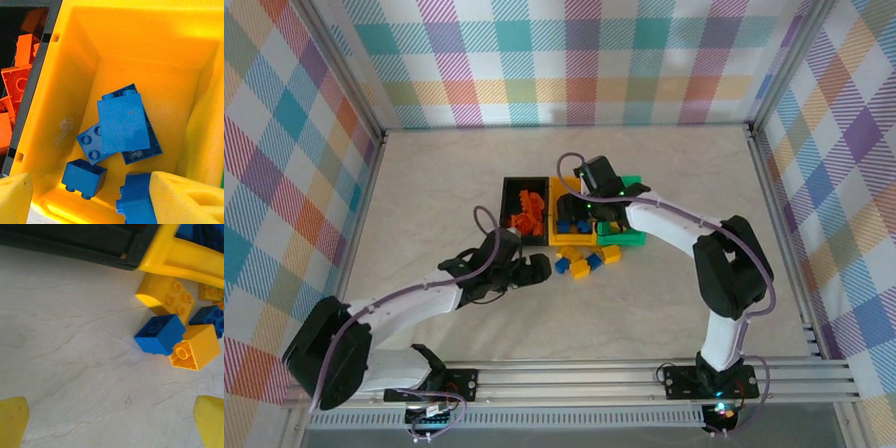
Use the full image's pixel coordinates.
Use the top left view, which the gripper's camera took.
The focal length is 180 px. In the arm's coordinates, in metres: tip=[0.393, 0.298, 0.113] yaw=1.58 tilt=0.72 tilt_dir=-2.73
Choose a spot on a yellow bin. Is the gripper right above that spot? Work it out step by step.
Yellow bin: pixel (80, 56)
Where the gripper would land: (120, 165)
Gap right in the image ≈ -0.021 m
Gap up in the image ≈ 0.093 m
Image right, in the arm's axes = (cos(yaw), sin(yaw)) = (cos(1.58), sin(1.58)) = (-0.009, 1.000)
Image up, in the arm's axes = (-sin(yaw), cos(yaw)) = (-1.000, -0.009)
Move = gap right × image right + gap up × image up = -0.021 × (-0.009, 1.000) + 0.093 × (-1.000, -0.009) = (-0.093, -0.022) m
New position = tip + move = (0.393, 0.298) + (-0.093, -0.022) = (0.300, 0.276) m
Distance to move = √((-0.093)² + (-0.022)²) = 0.096 m
Lined up (within 0.02 m)? 0.096 ≥ 0.02, so no
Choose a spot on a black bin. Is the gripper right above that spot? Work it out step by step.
Black bin: pixel (33, 72)
Where the gripper would land: (120, 165)
Gap right in the image ≈ -0.048 m
Gap up in the image ≈ 0.072 m
Image right, in the arm's axes = (cos(yaw), sin(yaw)) = (cos(1.58), sin(1.58)) = (-0.009, 1.000)
Image up, in the arm's axes = (-sin(yaw), cos(yaw)) = (-1.000, -0.009)
Move = gap right × image right + gap up × image up = -0.048 × (-0.009, 1.000) + 0.072 × (-1.000, -0.009) = (-0.072, -0.049) m
New position = tip + move = (0.393, 0.298) + (-0.072, -0.049) = (0.321, 0.249) m
Distance to move = √((-0.072)² + (-0.049)²) = 0.087 m
Lined up (within 0.02 m)? 0.087 ≥ 0.02, so no
